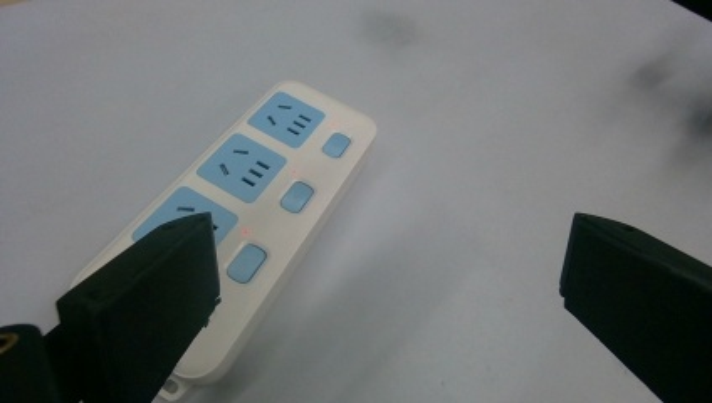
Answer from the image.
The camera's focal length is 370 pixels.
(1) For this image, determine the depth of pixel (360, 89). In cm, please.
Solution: Maybe 28.0 cm.
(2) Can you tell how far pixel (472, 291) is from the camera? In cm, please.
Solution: Roughly 21.1 cm from the viewpoint.
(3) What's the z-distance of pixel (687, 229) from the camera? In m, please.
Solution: Its depth is about 0.266 m.
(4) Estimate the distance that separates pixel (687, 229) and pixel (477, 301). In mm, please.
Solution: About 187 mm, straight-line.
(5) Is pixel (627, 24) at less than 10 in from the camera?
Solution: no
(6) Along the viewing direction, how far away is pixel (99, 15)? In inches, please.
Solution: It's about 10.6 in away.
